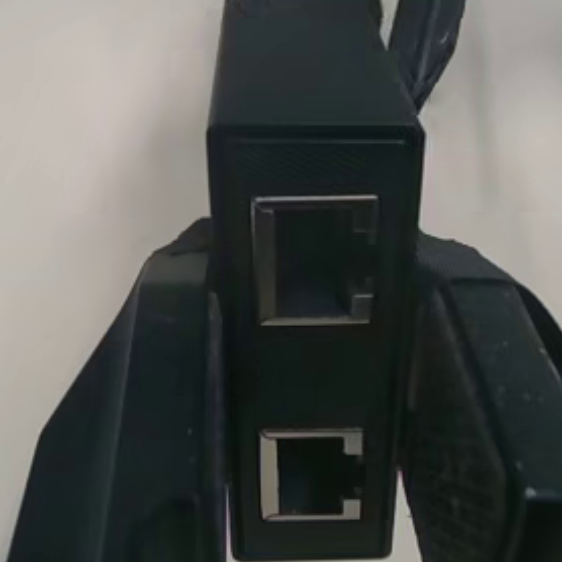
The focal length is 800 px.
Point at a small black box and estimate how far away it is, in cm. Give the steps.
Pixel: (314, 128)
Edges: (215, 276), (411, 276)
Apparent span = 411 − 215 = 196 px
Real span ≈ 1.9 cm
Distance = focal length × real span ÷ apparent span = 800 × 1.9 ÷ 196 = 7.8 cm
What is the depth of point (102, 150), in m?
0.307
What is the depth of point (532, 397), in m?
0.063
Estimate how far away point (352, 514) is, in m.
0.087
